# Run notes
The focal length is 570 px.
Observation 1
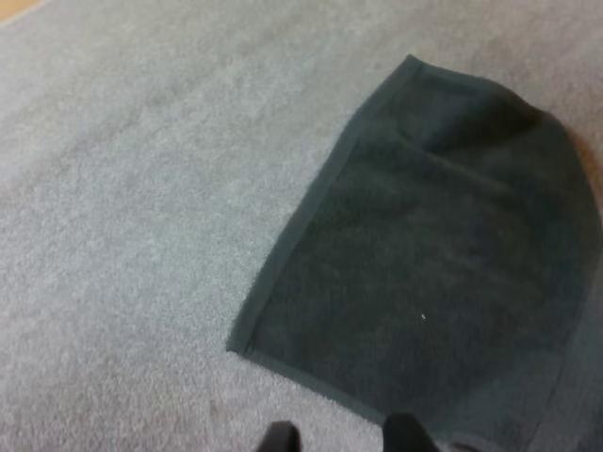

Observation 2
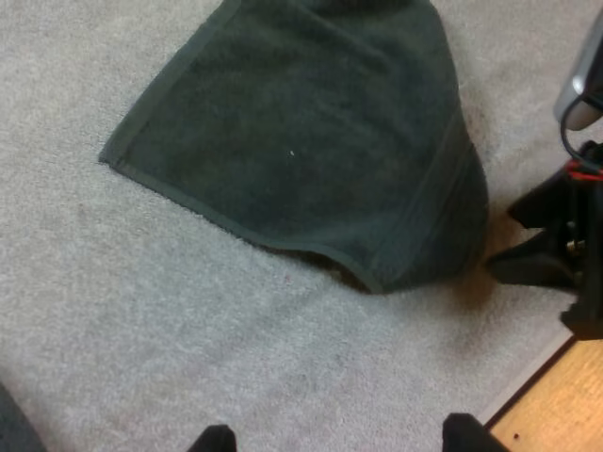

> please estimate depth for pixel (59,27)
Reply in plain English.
Approximately 370 millimetres.
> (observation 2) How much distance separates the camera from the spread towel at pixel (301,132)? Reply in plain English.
It's roughly 400 millimetres from the lens.
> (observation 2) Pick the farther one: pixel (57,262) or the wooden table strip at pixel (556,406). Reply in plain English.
The wooden table strip at pixel (556,406), it's more distant.
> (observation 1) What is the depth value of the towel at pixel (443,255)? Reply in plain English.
I'd say 372 millimetres.
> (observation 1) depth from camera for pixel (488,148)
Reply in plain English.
Approximately 396 millimetres.
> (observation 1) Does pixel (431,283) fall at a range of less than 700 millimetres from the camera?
Yes.
